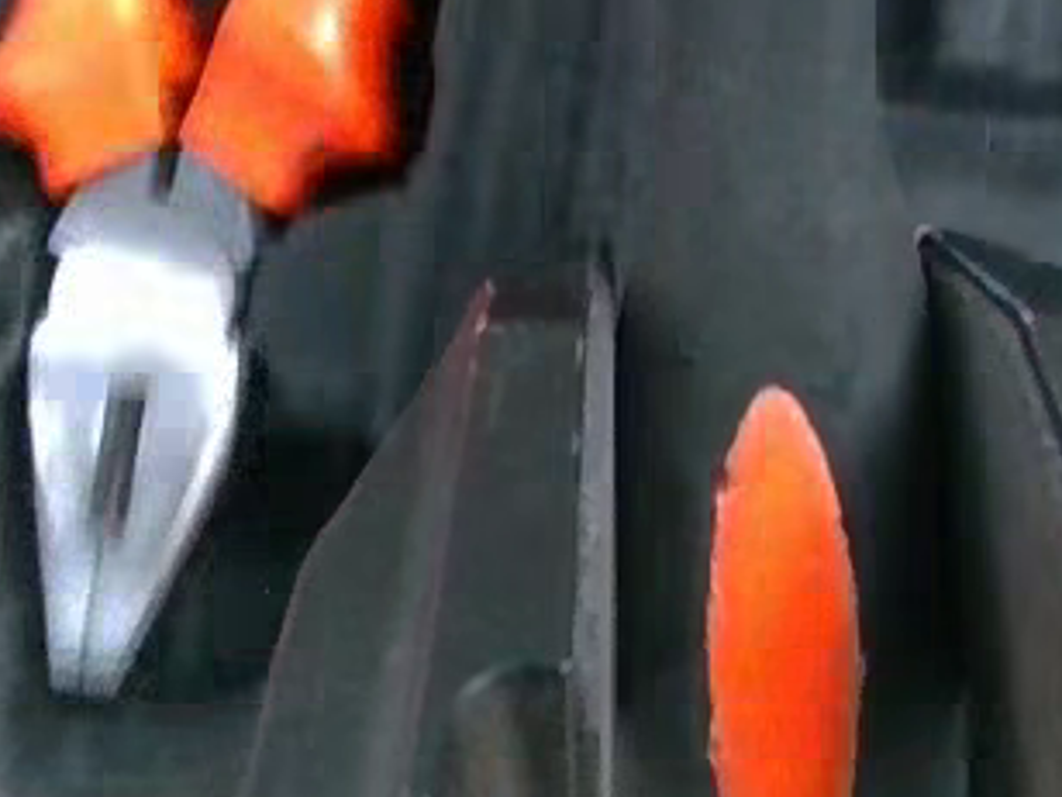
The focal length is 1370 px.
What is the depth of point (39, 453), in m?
0.14
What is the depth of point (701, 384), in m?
0.08
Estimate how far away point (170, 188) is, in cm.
14.4
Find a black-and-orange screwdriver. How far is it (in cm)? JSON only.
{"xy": [767, 522], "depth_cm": 7.5}
